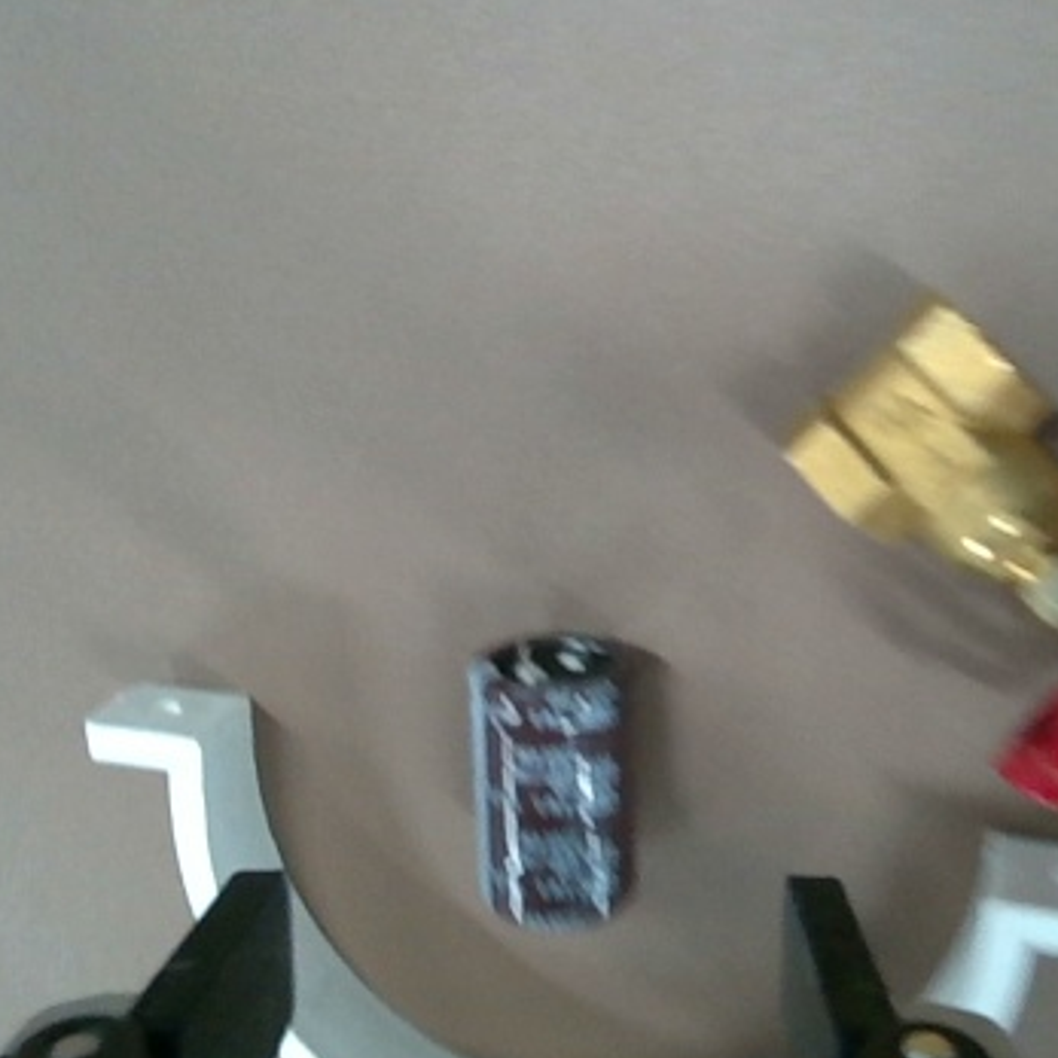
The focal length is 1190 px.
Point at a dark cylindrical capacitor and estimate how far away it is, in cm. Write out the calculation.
Position in the image: (547, 696)
Edge pixels: (549, 635), (554, 925)
Size in pixels = √((554 - 549)² + (925 - 635)²) = 290 px
Actual size ≈ 5.2 cm
Depth = focal length × actual size / size in pixels = 1190 × 5.2 / 290 = 21.3 cm
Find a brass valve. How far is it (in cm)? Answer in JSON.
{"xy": [919, 452], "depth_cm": 18.0}
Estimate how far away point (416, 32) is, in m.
0.21
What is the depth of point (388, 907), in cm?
25.4
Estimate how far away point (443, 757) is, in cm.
24.2
